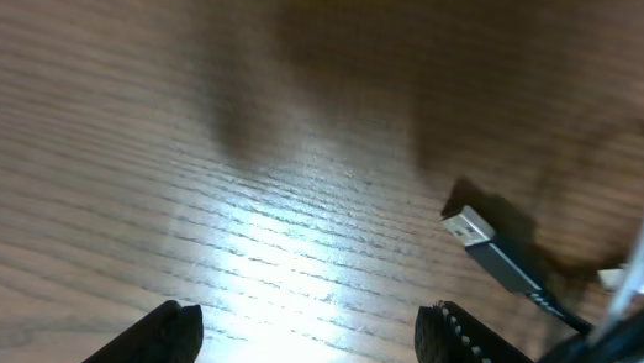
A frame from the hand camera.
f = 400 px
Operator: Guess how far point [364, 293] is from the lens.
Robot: The camera sees point [364, 293] at a depth of 144 mm.
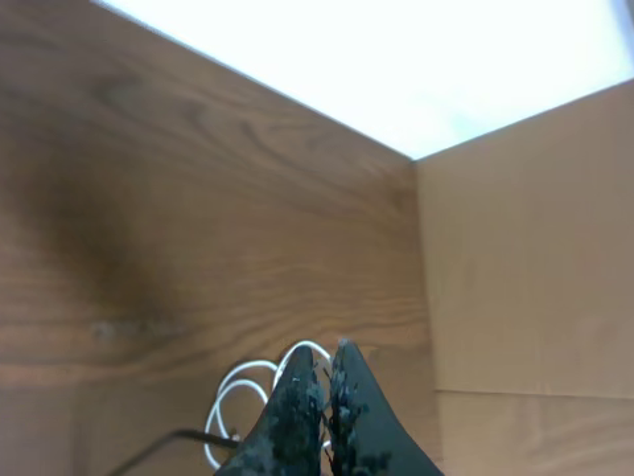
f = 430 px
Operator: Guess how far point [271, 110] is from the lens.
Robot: The camera sees point [271, 110] at a depth of 556 mm.
